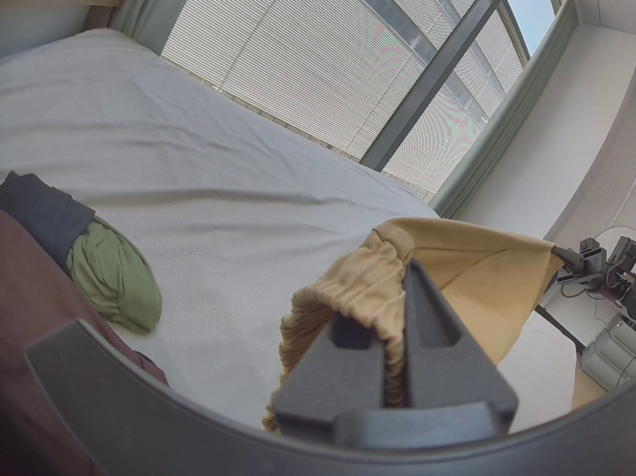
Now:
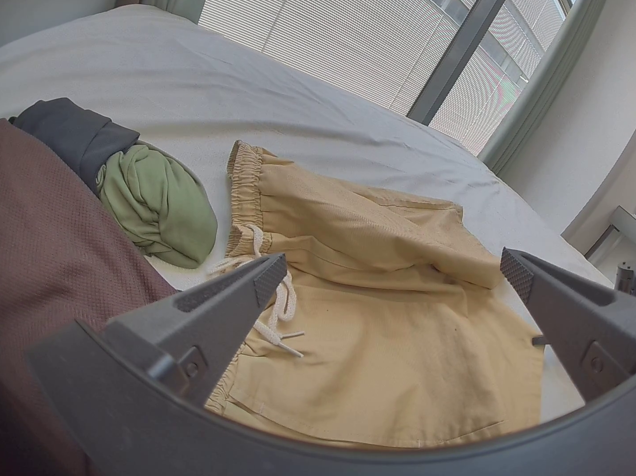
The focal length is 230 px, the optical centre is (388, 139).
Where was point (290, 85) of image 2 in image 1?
[241, 136]
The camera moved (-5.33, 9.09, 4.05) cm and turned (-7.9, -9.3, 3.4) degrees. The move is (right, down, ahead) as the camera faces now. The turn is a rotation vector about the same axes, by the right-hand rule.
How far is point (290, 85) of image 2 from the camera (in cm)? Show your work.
In image 1: (241, 136)
Lens distortion: too large to triangulate
Depth by eye ≈ 69.2 cm
